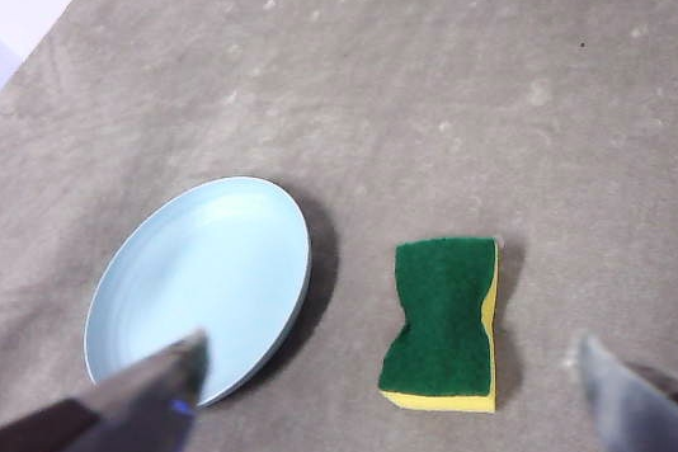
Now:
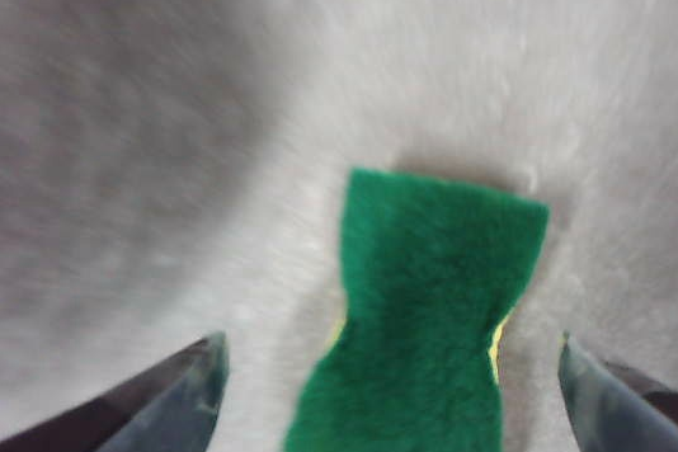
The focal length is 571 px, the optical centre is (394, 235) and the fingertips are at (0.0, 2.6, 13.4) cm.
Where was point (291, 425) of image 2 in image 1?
[381, 372]
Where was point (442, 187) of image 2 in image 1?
[438, 240]
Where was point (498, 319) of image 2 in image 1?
[480, 299]
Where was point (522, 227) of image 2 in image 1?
[481, 250]
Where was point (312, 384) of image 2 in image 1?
[390, 352]
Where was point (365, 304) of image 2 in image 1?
[411, 306]
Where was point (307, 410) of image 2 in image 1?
[388, 363]
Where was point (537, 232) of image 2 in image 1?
[490, 251]
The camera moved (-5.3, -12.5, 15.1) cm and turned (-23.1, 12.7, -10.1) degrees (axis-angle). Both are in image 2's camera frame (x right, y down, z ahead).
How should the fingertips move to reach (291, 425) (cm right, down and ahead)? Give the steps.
In image 1: (381, 372)
Lens distortion: small
Corrected for the turn = (381, 372) rotated by (23.1, -12.7, 10.1) degrees = (248, 123)
Parallax in y = 123 − 425 = -302 px
Pixels from centre = 123 − 235 = -112 px
Depth = (focal length × move down − pixels from centre × move ahead) ÷ parallax = (571 × (-12.5) − (-112) × 15.1) ÷ (-302) = (-7137.5 − (-1691.2)) ÷ (-302) = -5446.3 ÷ (-302) = 18.0 cm
Right of the camera = (x − centre x) × depth ÷ focal length = (291 − 394) × 18.0 ÷ 571 = -3.2 cm
Down from the camera = (y − centre y) × depth ÷ focal length = (425 − 235) × 18.0 ÷ 571 = 6.0 cm
Offset = (right, down, depth) − fingertips = (-3.2, 6.0, 18.0) − (0.0, 2.6, 13.4) = (-3.2, 3.4, 4.6) cm
Would the fingertips close on that exact spot? no
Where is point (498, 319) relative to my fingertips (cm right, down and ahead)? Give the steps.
In image 1: (480, 299)
Lens distortion: small
Corrected for the turn = (480, 299) rotated by (23.1, -12.7, 10.1) degrees = (361, 68)
Parallax in y = 68 − 319 = -251 px
Pixels from centre = 68 − 235 = -167 px
Depth = (focal length × move down − pixels from centre × move ahead) ÷ parallax = (571 × (-12.5) − (-167) × 15.1) ÷ (-251) = (-7137.5 − (-2521.7)) ÷ (-251) = -4615.8 ÷ (-251) = 18.4 cm
Right of the camera = (x − centre x) × depth ÷ focal length = (498 − 394) × 18.4 ÷ 571 = 3.4 cm
Down from the camera = (y − centre y) × depth ÷ focal length = (319 − 235) × 18.4 ÷ 571 = 2.7 cm
Offset = (right, down, depth) − fingertips = (3.4, 2.7, 18.4) − (0.0, 2.6, 13.4) = (3.4, 0.1, 5.0) cm
Would the fingertips close on that exact spot? no
